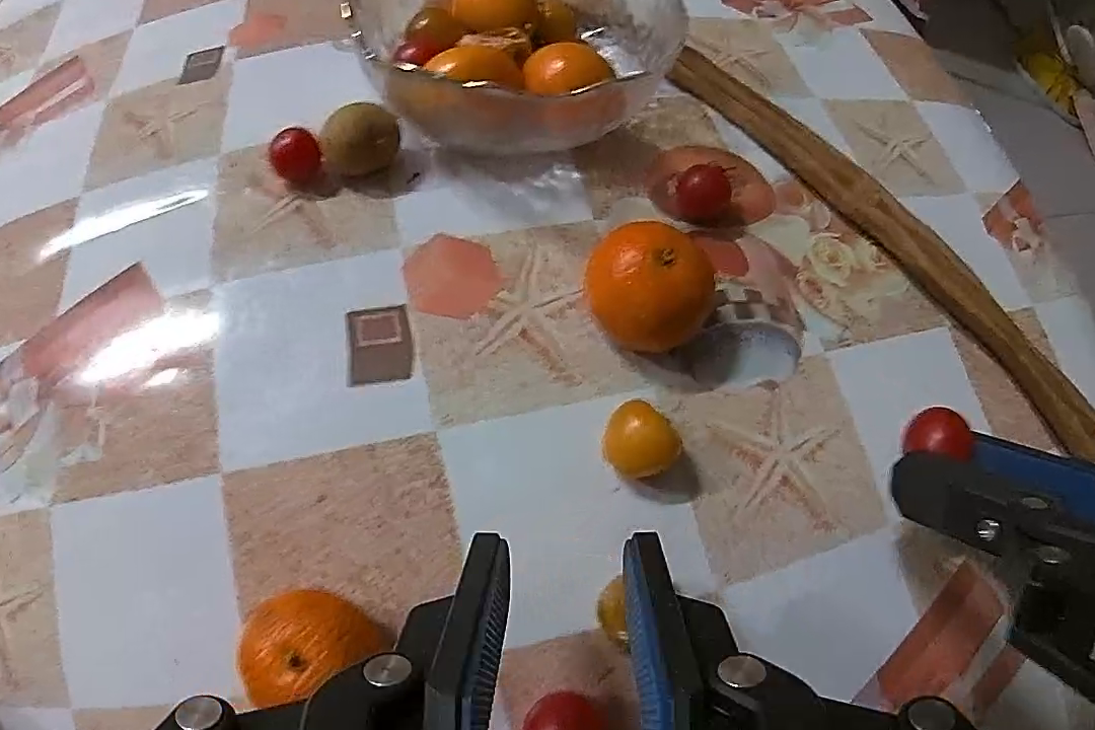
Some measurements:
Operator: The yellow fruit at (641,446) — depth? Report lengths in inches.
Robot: About 6 in
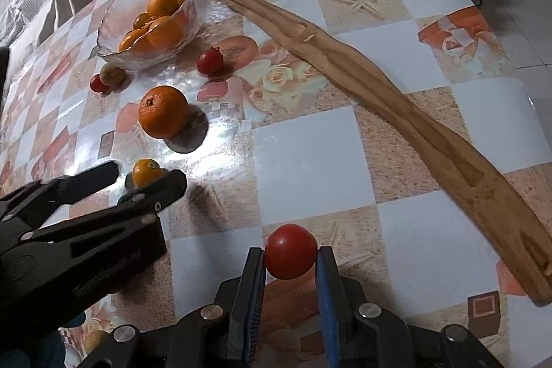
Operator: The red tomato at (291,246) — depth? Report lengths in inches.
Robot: About 4 in
